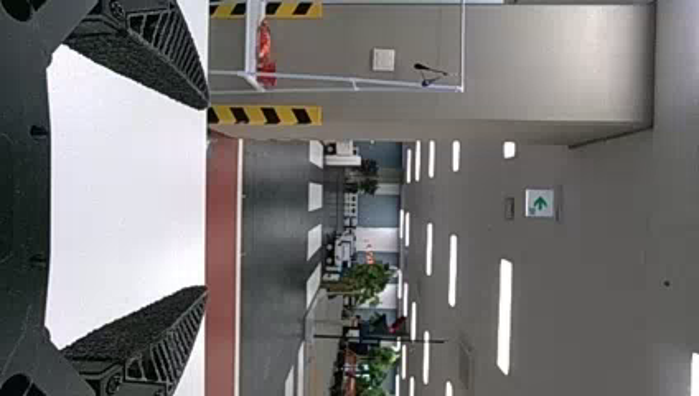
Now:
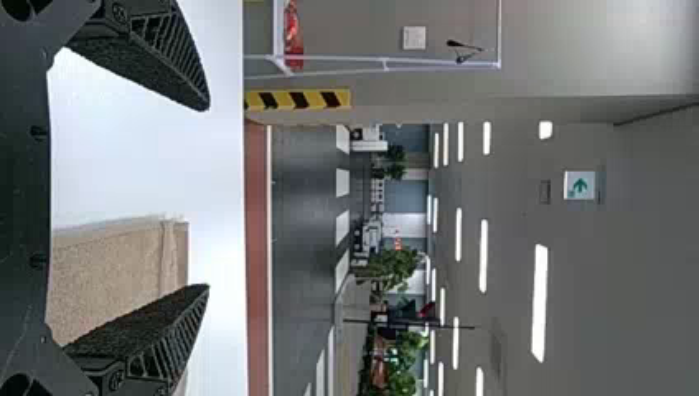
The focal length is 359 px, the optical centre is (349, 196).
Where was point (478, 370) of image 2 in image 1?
[448, 384]
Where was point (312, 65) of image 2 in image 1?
[284, 82]
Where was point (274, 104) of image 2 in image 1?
[245, 119]
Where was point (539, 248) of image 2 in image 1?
[504, 262]
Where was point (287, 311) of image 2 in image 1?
[256, 326]
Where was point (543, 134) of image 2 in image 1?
[507, 153]
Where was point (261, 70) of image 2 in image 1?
[232, 85]
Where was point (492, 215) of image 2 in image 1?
[460, 230]
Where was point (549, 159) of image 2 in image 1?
[513, 177]
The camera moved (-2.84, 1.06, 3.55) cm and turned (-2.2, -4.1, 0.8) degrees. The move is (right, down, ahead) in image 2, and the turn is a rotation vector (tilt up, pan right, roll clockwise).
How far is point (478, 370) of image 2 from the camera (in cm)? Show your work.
In image 1: (448, 384)
Lens distortion: small
Corrected for the turn = (448, 384) rotated by (2.2, 4.1, -0.8) degrees = (477, 369)
Disparity in x = 477 - 478 = -1 px, too small to triangulate
Depth by eye: about 642.8 cm
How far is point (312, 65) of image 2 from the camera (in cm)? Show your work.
In image 1: (284, 82)
Lens distortion: small
Corrected for the turn = (284, 82) rotated by (2.2, 4.1, -0.8) degrees = (308, 69)
Disparity in x = 308 - 312 = -4 px, too small to triangulate
Depth by eye: about 203.6 cm
